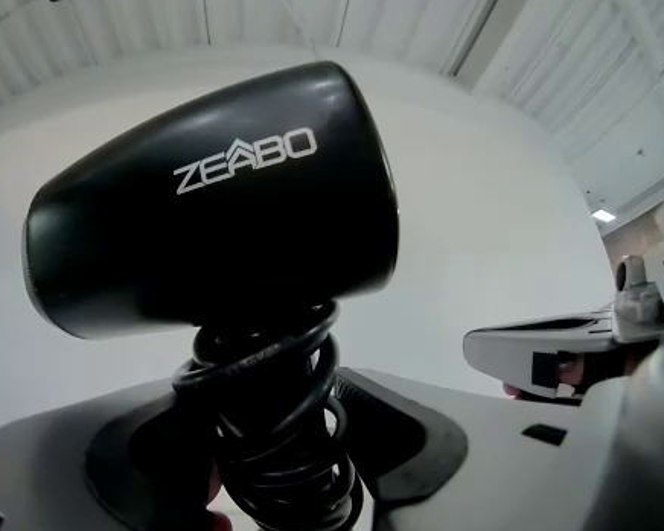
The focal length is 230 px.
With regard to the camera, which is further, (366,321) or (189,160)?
(366,321)

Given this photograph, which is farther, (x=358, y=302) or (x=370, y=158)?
(x=358, y=302)

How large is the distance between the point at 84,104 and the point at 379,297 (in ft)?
4.57

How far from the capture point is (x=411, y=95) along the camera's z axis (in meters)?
0.95

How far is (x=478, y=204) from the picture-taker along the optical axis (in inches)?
30.44

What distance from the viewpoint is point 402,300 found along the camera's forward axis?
0.56 metres

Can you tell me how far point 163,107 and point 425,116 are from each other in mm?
1066

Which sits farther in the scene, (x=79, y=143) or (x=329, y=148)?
(x=79, y=143)

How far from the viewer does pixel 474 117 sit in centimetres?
104.4

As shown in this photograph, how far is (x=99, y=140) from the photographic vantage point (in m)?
0.47

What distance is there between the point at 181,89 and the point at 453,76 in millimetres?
1609

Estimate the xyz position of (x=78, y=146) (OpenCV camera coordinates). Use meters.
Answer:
(-0.861, -0.424, 0.436)

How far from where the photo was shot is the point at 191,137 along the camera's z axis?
0.06 m

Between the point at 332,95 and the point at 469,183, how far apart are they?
0.93m

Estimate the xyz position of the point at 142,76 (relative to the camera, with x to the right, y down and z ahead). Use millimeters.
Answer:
(-805, -870, 615)

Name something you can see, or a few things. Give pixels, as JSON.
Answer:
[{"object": "black cord", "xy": [280, 460]}]

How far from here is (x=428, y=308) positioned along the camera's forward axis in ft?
1.88

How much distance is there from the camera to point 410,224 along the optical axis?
64.6 centimetres
